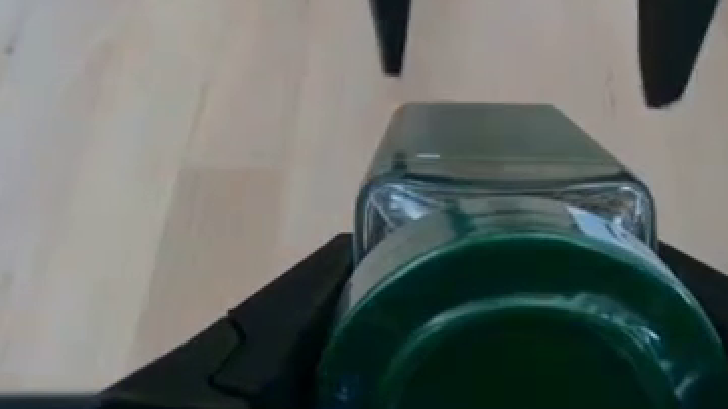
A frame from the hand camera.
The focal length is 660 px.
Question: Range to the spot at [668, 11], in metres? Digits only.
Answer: 0.131

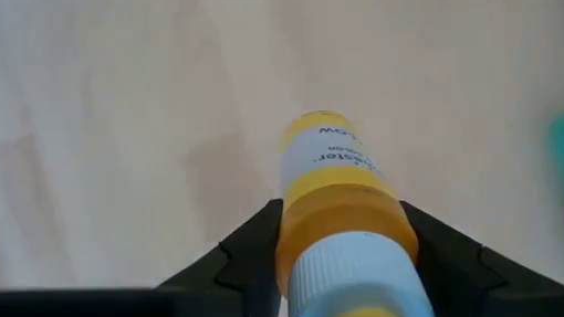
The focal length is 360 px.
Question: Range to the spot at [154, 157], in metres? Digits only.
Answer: 0.254

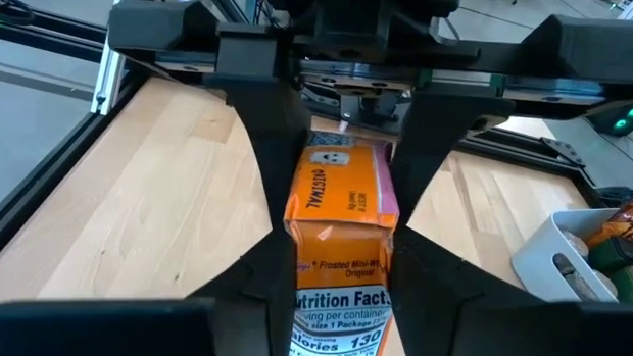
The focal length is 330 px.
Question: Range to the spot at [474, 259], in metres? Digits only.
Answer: 0.399

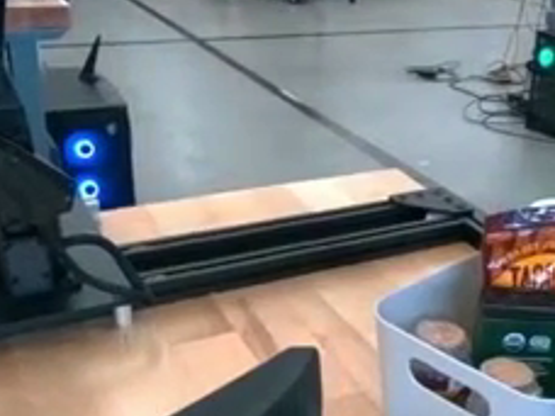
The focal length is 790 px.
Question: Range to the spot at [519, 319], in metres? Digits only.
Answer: 0.448

